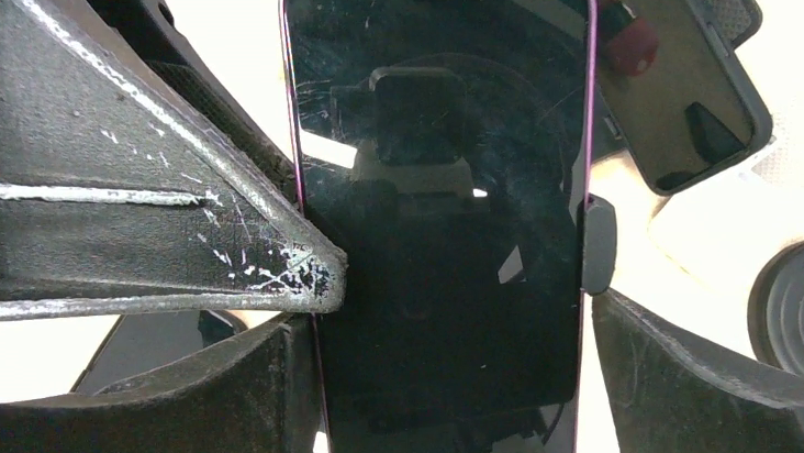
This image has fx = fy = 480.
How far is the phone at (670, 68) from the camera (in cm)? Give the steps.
Physical span ≈ 7.3 cm
Endpoints: (605, 101), (728, 39)
Span in the image = √((728 − 605)² + (101 − 39)²) = 138 px
Depth = focal length × physical span ÷ span in the image = 480 × 7.3 ÷ 138 = 25.4 cm
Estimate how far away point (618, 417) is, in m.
0.123
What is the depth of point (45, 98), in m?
0.087
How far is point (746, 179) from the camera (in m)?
0.309
